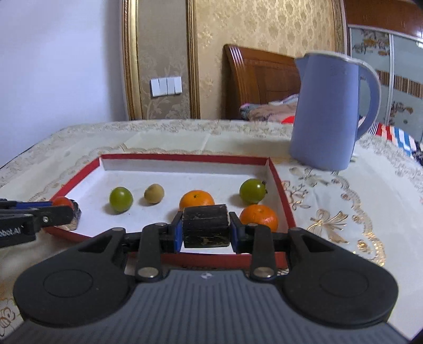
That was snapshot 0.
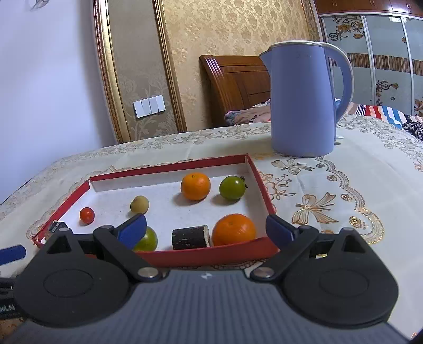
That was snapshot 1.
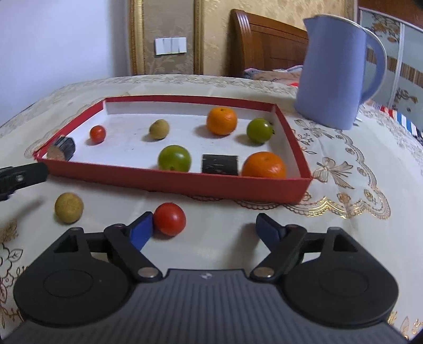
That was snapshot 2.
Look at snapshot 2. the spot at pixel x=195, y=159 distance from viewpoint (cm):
23.0
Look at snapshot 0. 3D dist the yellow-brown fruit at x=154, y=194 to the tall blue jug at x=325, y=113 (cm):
33.0
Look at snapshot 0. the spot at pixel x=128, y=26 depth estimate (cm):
71.2
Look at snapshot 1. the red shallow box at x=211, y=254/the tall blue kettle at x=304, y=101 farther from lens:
tall blue kettle
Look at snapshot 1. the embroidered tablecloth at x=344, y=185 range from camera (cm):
24.3
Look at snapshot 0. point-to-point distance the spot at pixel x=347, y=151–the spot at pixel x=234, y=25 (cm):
119.9
